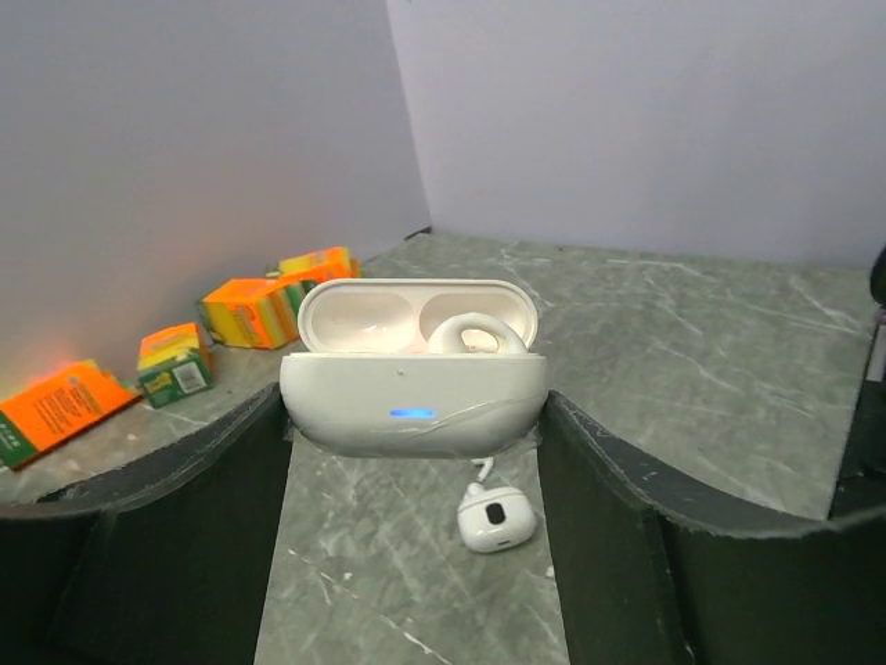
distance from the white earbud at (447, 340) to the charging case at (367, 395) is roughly 27 mm
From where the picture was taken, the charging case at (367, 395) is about 126 mm away.
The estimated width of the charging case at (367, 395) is 63 mm.
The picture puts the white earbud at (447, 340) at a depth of 141 mm.
